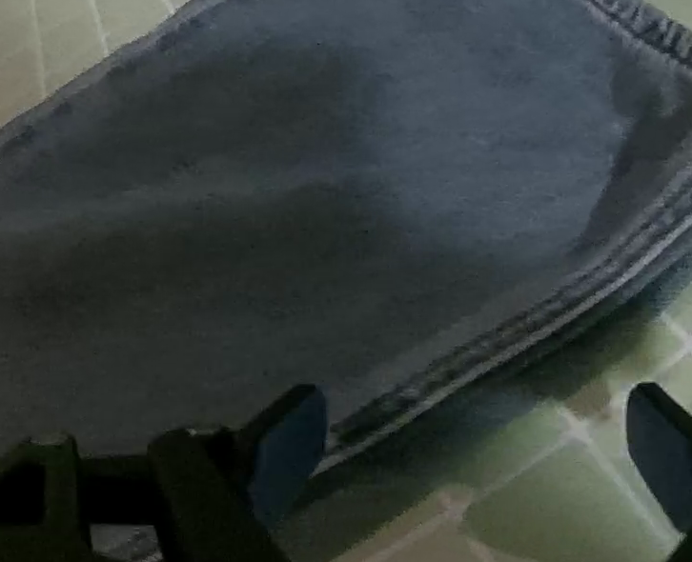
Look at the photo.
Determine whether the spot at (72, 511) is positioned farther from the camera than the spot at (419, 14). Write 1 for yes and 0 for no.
0

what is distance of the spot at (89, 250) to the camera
227 millimetres

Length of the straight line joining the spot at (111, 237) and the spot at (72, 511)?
162 millimetres

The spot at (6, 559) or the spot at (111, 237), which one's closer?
the spot at (6, 559)

